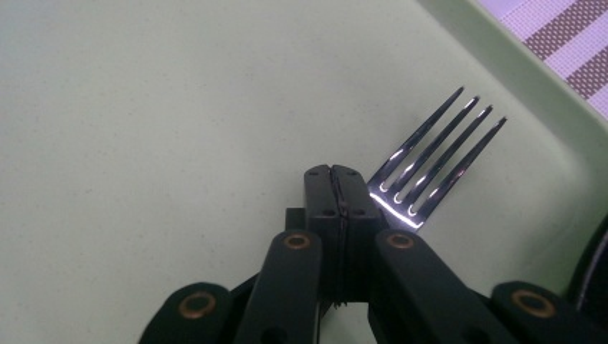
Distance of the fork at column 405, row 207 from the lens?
Close to 9.6 cm.
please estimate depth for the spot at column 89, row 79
The depth is 13.1 cm.
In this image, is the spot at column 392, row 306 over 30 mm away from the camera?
Yes
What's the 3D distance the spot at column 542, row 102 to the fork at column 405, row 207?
Estimated: 7.1 cm.
